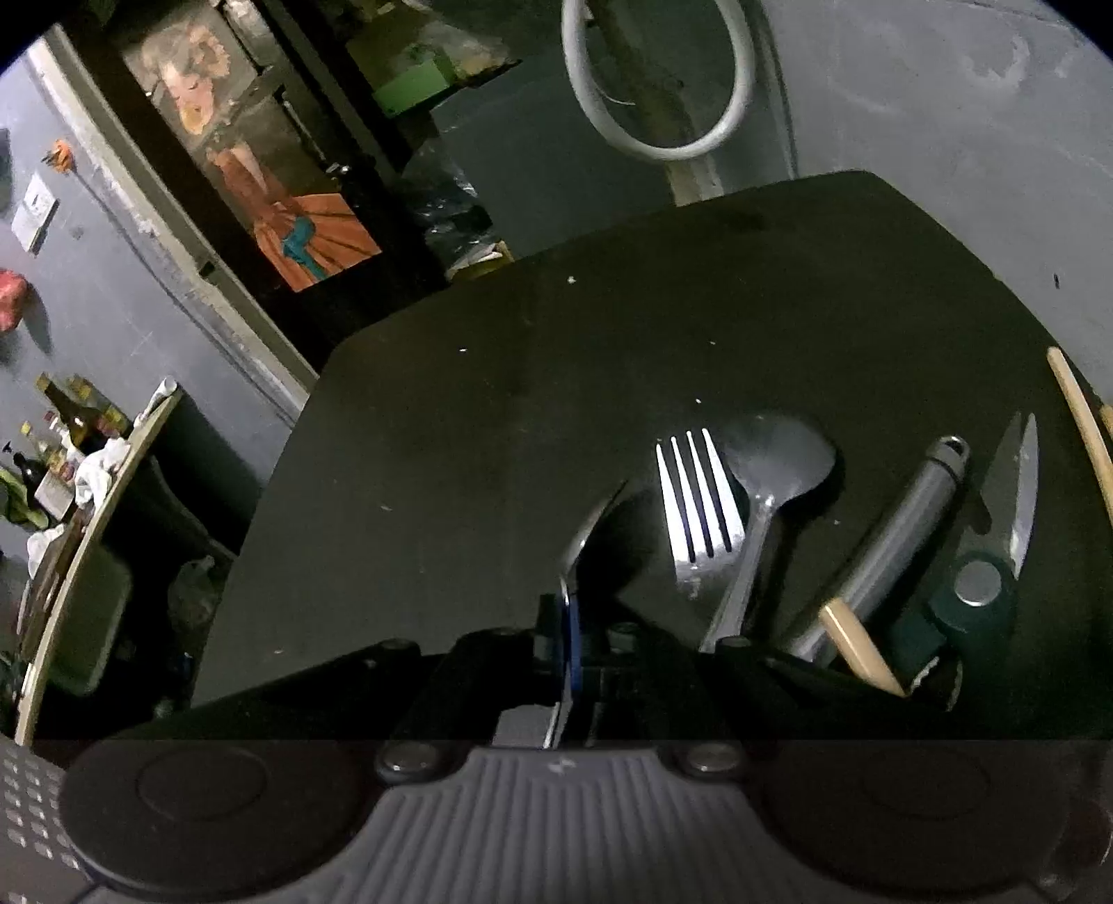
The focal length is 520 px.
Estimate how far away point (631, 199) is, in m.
0.865
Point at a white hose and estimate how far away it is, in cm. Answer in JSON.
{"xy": [577, 64], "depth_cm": 33.9}
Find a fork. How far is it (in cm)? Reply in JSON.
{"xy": [701, 551], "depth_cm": 16.5}
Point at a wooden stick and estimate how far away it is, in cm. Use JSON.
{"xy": [863, 657], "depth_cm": 9.5}
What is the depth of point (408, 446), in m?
0.282
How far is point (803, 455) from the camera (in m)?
0.163
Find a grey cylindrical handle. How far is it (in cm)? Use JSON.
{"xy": [883, 560], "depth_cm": 12.4}
